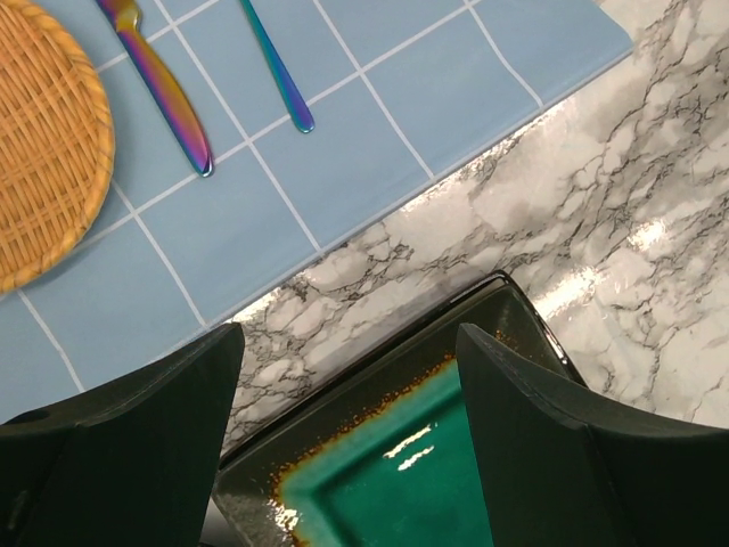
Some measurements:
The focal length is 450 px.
Would the gripper have to move left or right to meet the woven disc? left
Would the hand remain short of the woven disc following a 200 millimetres forward move along its axis? Return a boolean. false
